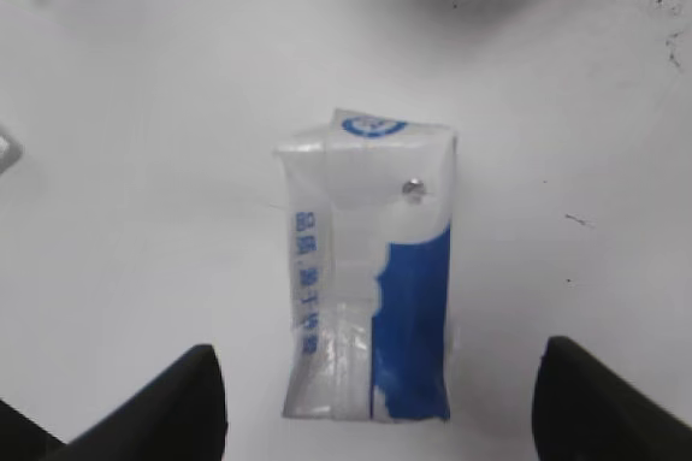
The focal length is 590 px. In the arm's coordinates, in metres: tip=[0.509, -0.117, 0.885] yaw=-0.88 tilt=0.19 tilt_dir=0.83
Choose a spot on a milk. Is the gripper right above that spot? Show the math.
Milk: pixel (367, 271)
Going straight down, the gripper lands at: (382, 390)
Error right in the picture ≈ -0.003 m
Error up in the picture ≈ 0.025 m
Picture right, in the arm's axes = (cos(yaw), sin(yaw)) = (cos(-0.88), sin(-0.88)) = (0.637, -0.771)
Picture up, in the arm's axes = (-sin(yaw), cos(yaw)) = (0.771, 0.637)
Move = error right × picture right + error up × picture up = -0.003 × (0.637, -0.771) + 0.025 × (0.771, 0.637) = (0.017, 0.018) m
New position = tip + move = (0.509, -0.117) + (0.017, 0.018) = (0.526, -0.099) m
Length of the move = √(0.017² + 0.018²) = 0.025 m
Lined up (within 0.02 m)? 0.025 ≥ 0.02, so no
